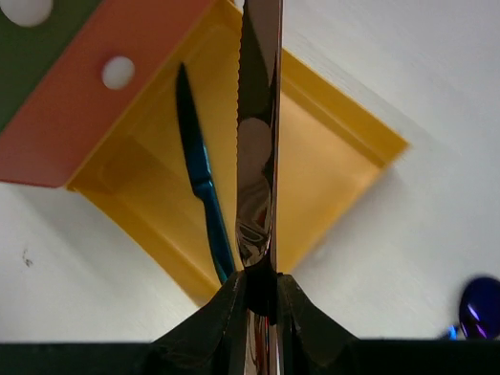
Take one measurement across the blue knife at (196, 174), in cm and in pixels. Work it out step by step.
True span ≈ 2.1 cm
Opposite edges: (188, 176), (211, 171)
Span in pixels = √((211 - 188)² + (176 - 171)²) = 24 px
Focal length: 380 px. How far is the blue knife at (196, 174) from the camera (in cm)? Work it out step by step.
Depth = focal length × true span / span in pixels = 380 × 2.1 / 24 = 33.2 cm
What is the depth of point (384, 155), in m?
0.315
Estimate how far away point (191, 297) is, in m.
0.326
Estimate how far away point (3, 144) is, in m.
0.210
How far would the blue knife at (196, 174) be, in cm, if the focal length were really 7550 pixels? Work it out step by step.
Depth = focal length × true span / span in pixels = 7550 × 2.1 / 24 = 660.6 cm
